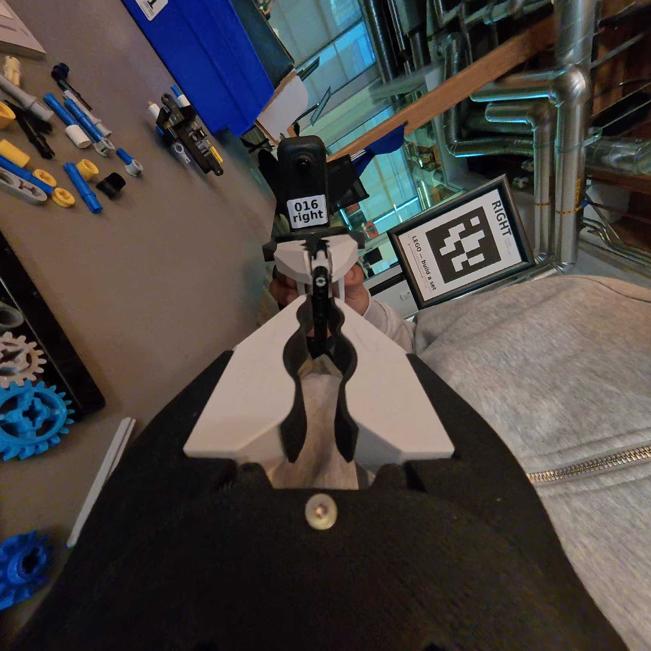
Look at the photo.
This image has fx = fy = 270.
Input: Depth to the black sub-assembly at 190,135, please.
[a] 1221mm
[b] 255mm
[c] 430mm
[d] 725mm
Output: b
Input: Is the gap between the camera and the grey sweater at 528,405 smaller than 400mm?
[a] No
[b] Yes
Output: b
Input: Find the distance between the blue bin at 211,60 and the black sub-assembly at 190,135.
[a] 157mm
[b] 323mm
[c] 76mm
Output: a
